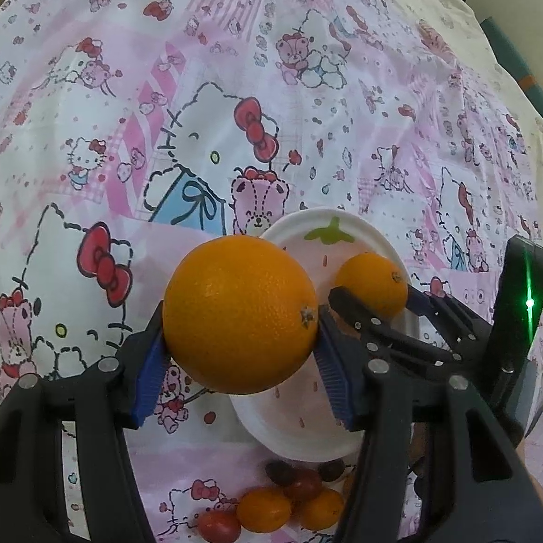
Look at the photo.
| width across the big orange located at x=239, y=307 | 5.5 cm |
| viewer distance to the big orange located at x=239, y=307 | 9.0 cm |
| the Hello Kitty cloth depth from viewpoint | 19.5 cm |
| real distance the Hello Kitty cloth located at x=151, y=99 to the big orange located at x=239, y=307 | 17.8 cm |
